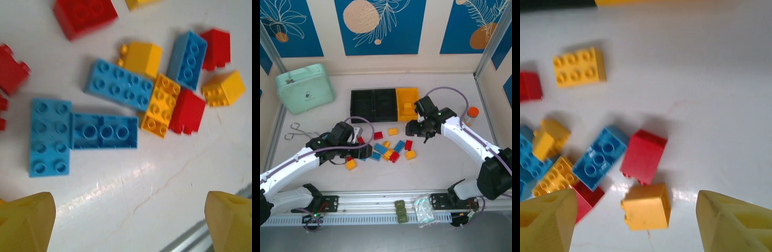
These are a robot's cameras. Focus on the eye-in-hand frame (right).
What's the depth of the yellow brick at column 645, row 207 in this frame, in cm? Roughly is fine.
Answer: I'd say 19 cm.
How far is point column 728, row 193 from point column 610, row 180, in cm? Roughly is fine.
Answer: 12 cm or so.
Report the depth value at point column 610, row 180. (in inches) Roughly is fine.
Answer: I'd estimate 9 in.
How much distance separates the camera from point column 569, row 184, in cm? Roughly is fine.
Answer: 22 cm from the camera.
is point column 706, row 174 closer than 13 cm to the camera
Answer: Nope.
